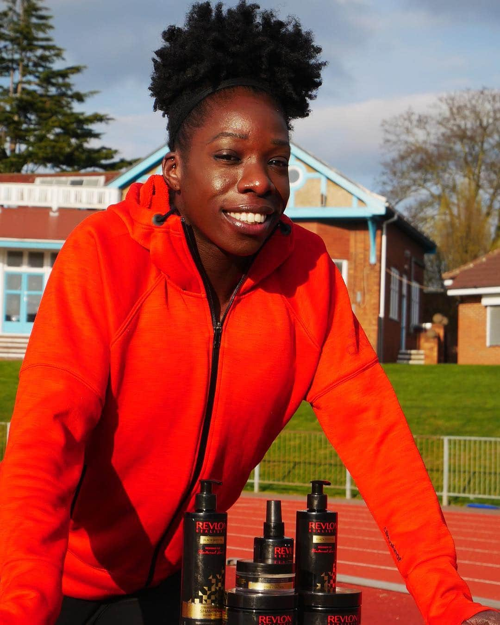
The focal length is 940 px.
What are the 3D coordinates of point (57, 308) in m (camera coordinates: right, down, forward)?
(-0.48, -0.01, 2.34)

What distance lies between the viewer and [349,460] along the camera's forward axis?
2740 millimetres

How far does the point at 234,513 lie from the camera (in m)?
13.6

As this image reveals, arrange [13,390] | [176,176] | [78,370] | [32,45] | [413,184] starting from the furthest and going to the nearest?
[32,45] → [413,184] → [13,390] → [176,176] → [78,370]

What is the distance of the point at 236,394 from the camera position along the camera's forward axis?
263 cm

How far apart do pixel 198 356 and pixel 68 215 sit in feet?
109

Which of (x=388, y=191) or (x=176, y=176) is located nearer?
(x=176, y=176)

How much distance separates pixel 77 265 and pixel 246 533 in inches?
382

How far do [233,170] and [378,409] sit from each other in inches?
32.1

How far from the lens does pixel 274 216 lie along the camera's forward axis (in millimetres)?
2621

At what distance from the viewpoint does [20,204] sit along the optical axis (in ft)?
114

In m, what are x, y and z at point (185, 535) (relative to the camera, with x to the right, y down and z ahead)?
(-0.15, 0.54, 2.27)

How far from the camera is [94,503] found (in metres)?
2.69

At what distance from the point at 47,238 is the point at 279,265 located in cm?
3260

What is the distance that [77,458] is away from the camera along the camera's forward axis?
2.23 m

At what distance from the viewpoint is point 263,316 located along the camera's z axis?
2736 mm

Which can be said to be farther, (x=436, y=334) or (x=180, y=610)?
(x=436, y=334)

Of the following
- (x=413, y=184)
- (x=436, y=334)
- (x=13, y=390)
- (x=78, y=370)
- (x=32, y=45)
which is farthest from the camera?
(x=32, y=45)

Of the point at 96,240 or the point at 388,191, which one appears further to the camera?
the point at 388,191

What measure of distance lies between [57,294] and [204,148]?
59 centimetres

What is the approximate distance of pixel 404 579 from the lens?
255cm

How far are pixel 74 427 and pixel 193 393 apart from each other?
430 mm

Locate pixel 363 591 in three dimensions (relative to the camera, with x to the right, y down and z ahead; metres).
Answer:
(0.91, 2.24, 7.53)
